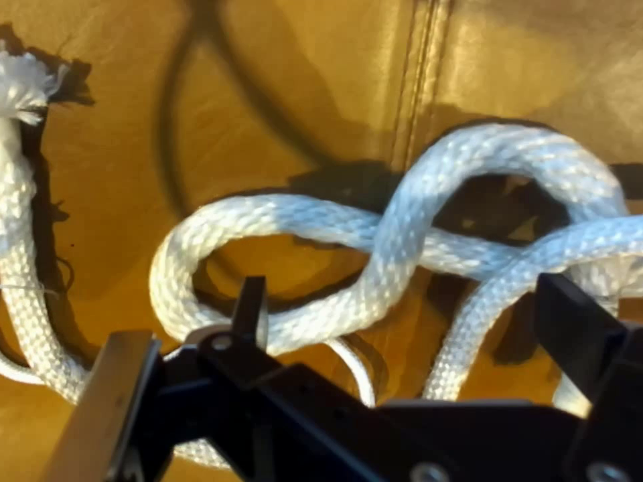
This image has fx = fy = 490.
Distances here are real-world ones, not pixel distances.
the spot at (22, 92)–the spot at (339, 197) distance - 12 cm
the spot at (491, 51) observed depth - 16 cm
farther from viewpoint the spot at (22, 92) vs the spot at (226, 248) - the spot at (226, 248)
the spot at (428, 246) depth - 18 cm
